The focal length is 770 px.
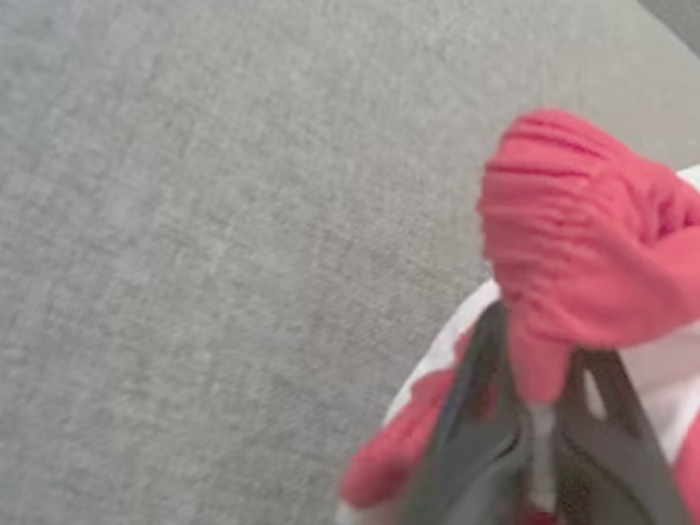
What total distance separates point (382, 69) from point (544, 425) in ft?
0.34

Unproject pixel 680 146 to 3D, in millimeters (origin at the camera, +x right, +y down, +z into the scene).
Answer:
(108, -39, 236)

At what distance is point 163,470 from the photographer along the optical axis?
0.11 metres

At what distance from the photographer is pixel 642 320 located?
86mm

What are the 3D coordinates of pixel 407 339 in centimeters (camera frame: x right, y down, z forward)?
(1.0, 1.4, 13.7)

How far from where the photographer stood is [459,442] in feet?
0.26

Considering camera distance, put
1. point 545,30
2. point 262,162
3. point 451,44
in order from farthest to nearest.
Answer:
point 545,30 > point 451,44 > point 262,162

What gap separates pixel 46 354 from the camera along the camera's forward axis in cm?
10.7

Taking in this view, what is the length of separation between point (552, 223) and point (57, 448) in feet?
0.21

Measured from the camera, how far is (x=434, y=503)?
7.2cm

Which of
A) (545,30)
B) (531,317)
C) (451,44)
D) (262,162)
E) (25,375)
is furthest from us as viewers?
(545,30)

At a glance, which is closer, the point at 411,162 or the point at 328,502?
the point at 328,502

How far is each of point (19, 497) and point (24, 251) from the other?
3.1 cm

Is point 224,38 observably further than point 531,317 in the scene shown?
Yes

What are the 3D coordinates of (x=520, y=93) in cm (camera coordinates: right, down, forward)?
(4.3, -4.4, 19.2)

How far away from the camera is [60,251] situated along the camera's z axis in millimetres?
113

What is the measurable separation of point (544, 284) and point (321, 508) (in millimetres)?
52

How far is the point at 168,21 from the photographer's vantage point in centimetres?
14.1

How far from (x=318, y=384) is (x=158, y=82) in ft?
0.18

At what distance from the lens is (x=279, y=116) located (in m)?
0.14

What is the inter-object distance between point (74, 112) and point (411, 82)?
0.235 ft

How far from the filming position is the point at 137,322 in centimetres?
11.4

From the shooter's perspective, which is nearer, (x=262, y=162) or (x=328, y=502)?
(x=328, y=502)
